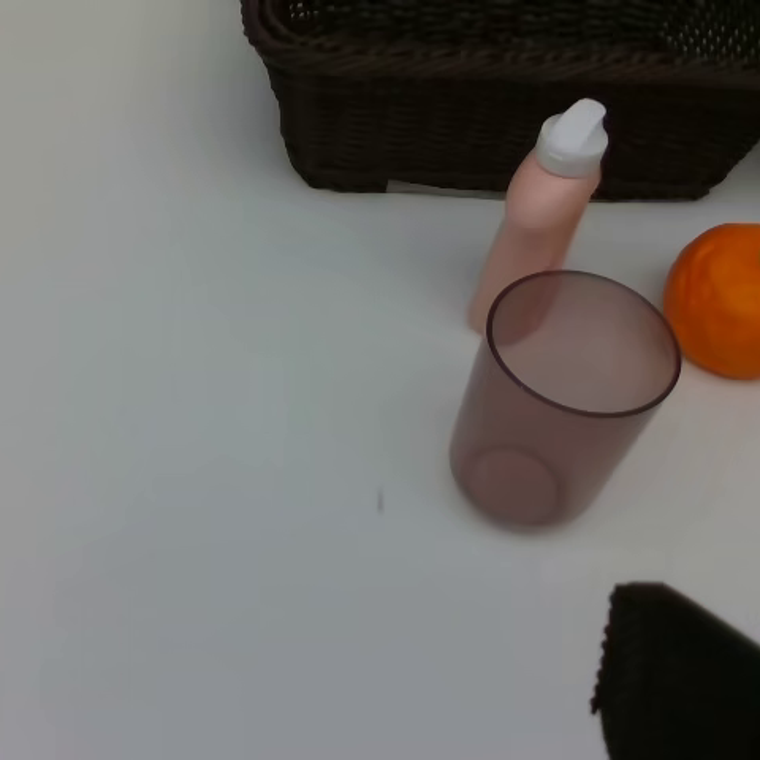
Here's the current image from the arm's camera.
For someone standing opposite the camera and facing it, is the orange at [713, 300] to their right or left of the cup?
A) right B) left
Answer:
B) left
If the pink bottle at [551, 189] and the orange at [713, 300] swapped places, on which side of the orange at [713, 300] would the pink bottle at [551, 189] then be in the image, right or left?
A) right B) left
Answer:
A) right
With y measured upward from the image's bottom edge, is the y of the pink bottle at [551, 189] less than the y of the cup?
A) yes B) no
Answer:
B) no
